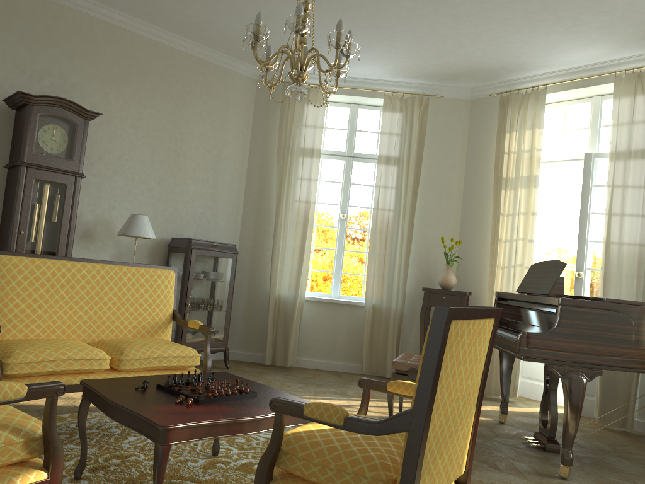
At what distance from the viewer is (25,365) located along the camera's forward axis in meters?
3.02

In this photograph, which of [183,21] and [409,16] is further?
[183,21]

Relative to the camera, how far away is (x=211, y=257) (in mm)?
6014

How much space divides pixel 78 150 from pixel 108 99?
92 cm

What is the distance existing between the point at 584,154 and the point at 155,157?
4.57 meters

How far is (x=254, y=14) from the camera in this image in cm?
545

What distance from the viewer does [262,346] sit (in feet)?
22.4

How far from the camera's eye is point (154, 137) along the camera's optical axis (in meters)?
6.11

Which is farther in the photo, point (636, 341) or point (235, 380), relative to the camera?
point (636, 341)

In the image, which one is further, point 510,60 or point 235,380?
point 510,60

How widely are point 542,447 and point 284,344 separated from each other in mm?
3195

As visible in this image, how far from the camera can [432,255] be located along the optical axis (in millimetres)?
6836

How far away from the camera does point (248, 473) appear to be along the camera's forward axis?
3102 millimetres

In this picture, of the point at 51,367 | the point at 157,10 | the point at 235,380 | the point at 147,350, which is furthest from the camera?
the point at 157,10

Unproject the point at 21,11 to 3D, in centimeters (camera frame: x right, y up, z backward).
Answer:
(-279, 214, -518)

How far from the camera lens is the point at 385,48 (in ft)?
19.5

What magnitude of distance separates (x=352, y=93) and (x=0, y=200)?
13.4ft

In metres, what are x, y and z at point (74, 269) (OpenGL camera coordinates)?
(-1.65, -0.18, -3.72)

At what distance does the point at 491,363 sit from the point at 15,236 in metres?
4.86

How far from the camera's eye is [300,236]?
6667mm

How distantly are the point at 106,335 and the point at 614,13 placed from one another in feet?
15.8

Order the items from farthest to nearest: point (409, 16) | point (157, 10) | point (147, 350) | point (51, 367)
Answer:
point (157, 10)
point (409, 16)
point (147, 350)
point (51, 367)

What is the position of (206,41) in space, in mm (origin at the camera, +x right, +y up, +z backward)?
(-1291, 2241, -6239)
